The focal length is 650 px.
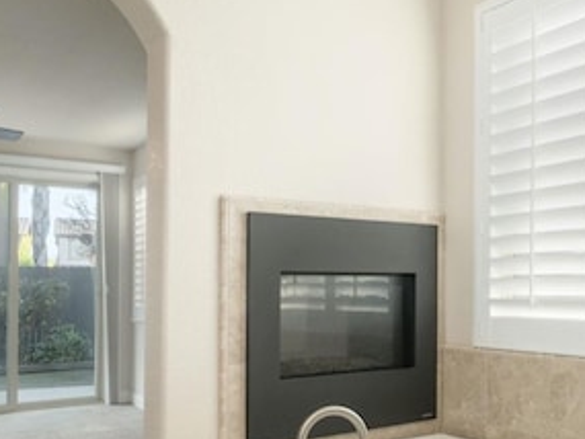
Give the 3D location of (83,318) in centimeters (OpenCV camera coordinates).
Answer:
(-216, 104, 669)

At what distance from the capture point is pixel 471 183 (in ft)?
9.49

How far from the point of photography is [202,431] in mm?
2301

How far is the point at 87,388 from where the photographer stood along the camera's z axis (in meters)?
6.64

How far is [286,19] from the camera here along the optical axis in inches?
106

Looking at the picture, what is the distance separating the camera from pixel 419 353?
9.34 ft

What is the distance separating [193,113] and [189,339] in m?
0.81

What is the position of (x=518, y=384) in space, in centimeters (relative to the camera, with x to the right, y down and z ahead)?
(92, 67, 253)

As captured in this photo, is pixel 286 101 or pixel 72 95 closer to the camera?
pixel 286 101

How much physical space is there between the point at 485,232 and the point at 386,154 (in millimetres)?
550

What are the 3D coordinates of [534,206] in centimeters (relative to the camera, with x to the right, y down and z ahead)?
(97, -5, 257)

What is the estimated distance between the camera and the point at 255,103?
2.55 m

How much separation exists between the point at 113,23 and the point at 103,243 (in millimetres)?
3330

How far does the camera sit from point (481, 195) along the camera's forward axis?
2.83m

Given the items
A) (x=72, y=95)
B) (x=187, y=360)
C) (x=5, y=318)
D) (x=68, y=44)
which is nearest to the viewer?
(x=187, y=360)

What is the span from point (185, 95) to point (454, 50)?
1352mm

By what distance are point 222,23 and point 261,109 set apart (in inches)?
13.3

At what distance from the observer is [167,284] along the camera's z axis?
2.29 metres

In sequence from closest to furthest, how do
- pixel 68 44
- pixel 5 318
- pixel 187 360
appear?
pixel 187 360
pixel 68 44
pixel 5 318

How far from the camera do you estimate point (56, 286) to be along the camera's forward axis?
21.5ft

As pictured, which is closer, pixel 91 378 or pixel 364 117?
pixel 364 117

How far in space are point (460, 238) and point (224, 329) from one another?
1.19m

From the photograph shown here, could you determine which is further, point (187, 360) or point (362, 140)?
point (362, 140)
